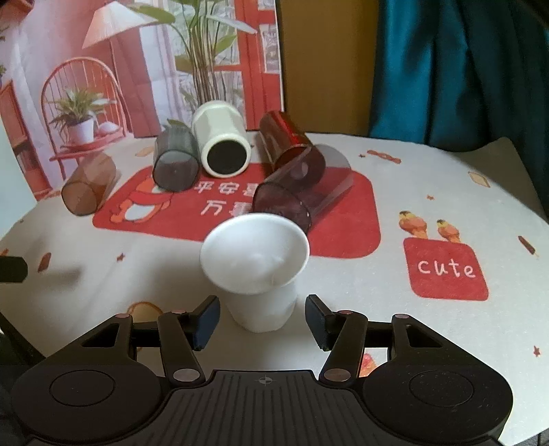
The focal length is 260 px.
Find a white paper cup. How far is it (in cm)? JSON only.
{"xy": [254, 256], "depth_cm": 17.1}
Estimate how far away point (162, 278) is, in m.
0.222
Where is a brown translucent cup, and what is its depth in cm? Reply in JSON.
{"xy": [88, 188], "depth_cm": 28.7}
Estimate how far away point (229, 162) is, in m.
0.328
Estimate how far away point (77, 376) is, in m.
0.045
